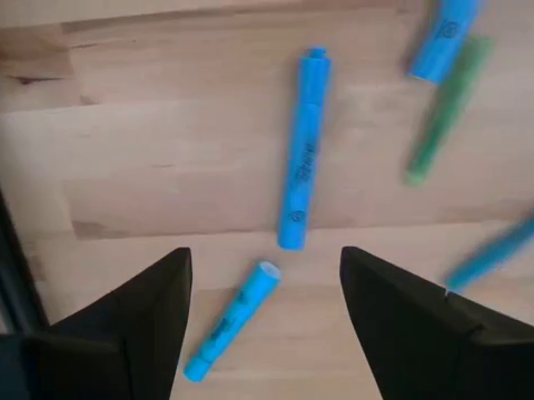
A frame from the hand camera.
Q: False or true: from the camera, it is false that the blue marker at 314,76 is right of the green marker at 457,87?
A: true
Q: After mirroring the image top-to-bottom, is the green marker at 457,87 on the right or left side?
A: right
